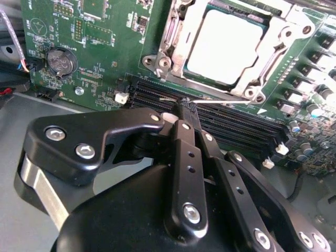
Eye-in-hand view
the cpu cover @ (182, 45) depth value - 0.14 m
the spot at (22, 180)-the spot at (210, 33) closer to camera - the spot at (22, 180)
the spot at (225, 83) distance to camera - 0.16 m
depth to the spot at (171, 185) - 0.07 m
the spot at (15, 83) vs the spot at (111, 193) farther - the spot at (15, 83)
